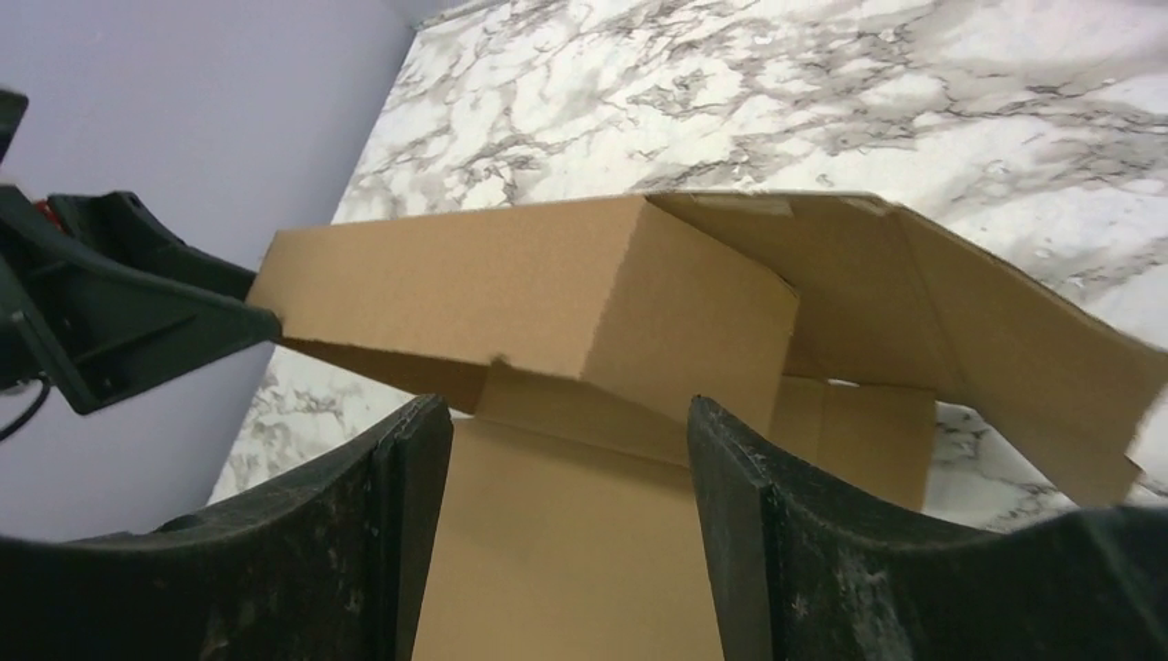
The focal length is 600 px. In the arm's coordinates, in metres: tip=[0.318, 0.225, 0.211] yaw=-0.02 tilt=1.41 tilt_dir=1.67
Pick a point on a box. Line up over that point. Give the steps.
Box: at (792, 303)
Going straight down, the gripper lands at: (804, 530)
Offset right in the picture ≈ 0.045 m
Offset up in the picture ≈ 0.047 m
Picture right, in the arm's axes = (cos(yaw), sin(yaw)) = (cos(-0.02), sin(-0.02)) = (1.000, -0.020)
Picture up, in the arm's axes = (-sin(yaw), cos(yaw)) = (0.020, 1.000)
Move = offset right · picture right + offset up · picture up = 0.045 · (1.000, -0.020) + 0.047 · (0.020, 1.000) = (0.046, 0.046) m
New position = tip + move = (0.318, 0.225) + (0.046, 0.046) = (0.364, 0.271) m
Distance to move = √(0.046² + 0.046²) = 0.065 m
Lined up to begin with (within 0.02 m)? 0.065 ≥ 0.02, so no
